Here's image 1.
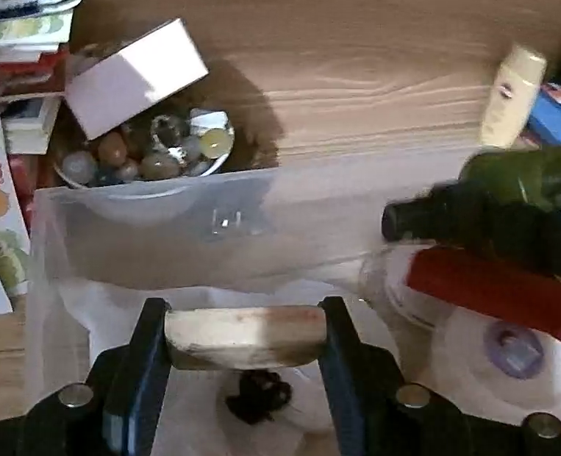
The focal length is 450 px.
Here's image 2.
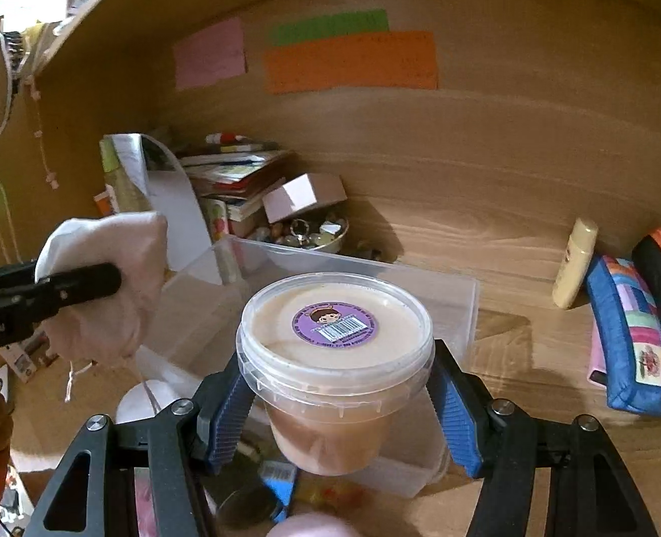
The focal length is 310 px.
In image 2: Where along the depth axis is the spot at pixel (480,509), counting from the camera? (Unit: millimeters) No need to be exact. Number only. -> 42
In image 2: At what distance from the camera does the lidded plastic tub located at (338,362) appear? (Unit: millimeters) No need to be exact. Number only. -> 87
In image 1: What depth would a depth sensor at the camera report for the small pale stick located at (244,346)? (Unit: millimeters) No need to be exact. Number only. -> 105
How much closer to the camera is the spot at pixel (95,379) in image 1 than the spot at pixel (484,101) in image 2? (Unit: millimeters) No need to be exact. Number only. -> 168
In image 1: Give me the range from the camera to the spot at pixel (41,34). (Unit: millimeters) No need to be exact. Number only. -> 154
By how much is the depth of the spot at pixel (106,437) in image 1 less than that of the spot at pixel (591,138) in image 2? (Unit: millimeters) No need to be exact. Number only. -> 140
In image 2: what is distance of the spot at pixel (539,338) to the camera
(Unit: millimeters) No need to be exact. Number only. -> 255
